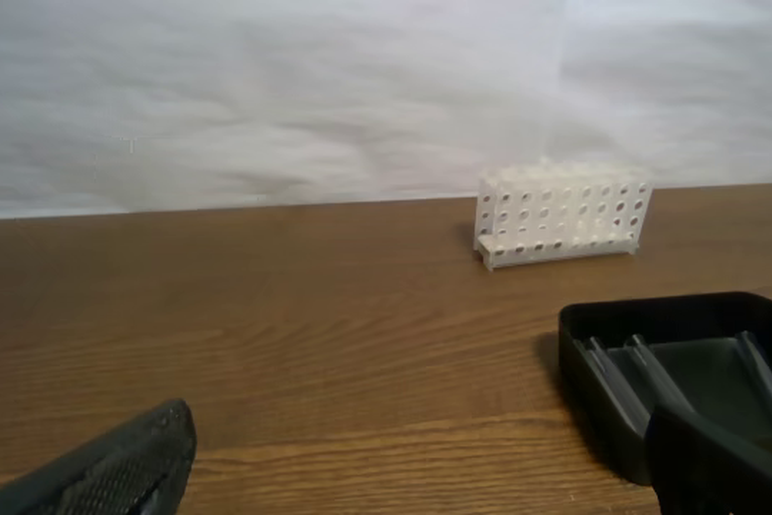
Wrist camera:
Where along the depth axis is the white perforated plastic rack at pixel 561,212, counting from the camera (m)?

0.473 m.

Sideways, where's the white perforated plastic rack at pixel 561,212 compared to the fingertips (m)?

0.136 m to the right.

